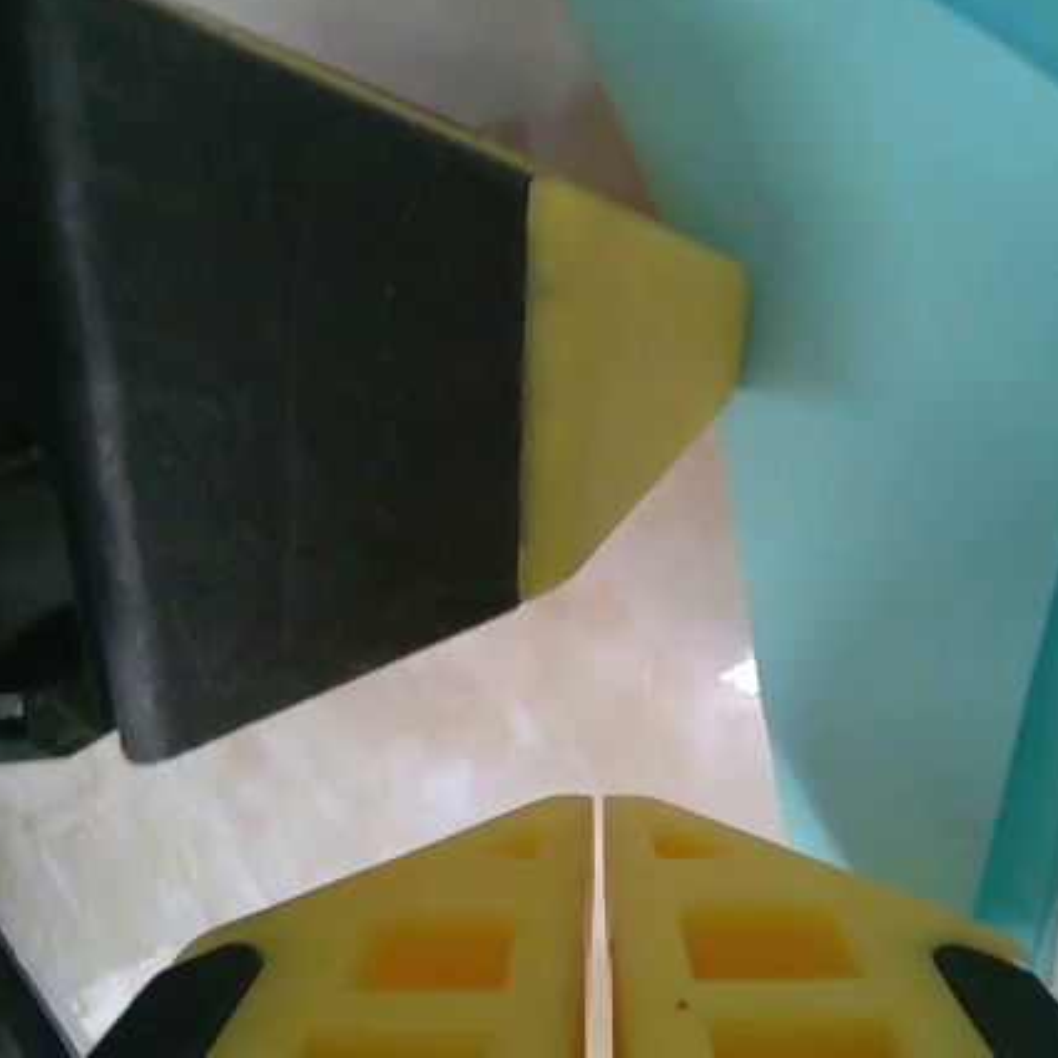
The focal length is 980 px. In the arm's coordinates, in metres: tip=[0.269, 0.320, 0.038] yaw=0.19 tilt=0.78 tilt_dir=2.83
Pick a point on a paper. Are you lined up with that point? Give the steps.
Paper: at (919, 362)
Going straight down, the gripper lands at: (753, 755)
Gap right in the image: about 0.019 m
Gap up in the image: about 0.046 m
Image right, in the arm's axes = (cos(yaw), sin(yaw)) = (cos(0.19), sin(0.19)) = (0.982, 0.189)
Image up, in the arm's axes = (-sin(yaw), cos(yaw)) = (-0.189, 0.982)
Move = gap right * image right + gap up * image up = 0.019 * (0.982, 0.189) + 0.046 * (-0.189, 0.982) = (0.010, 0.049) m
Target = tip + move = (0.269, 0.320) + (0.010, 0.049) = (0.279, 0.369) m
Distance to move = sqrt(0.010^2 + 0.049^2) = 0.050 m
Lined up (within 0.02 m)? 0.050 >= 0.02, so no
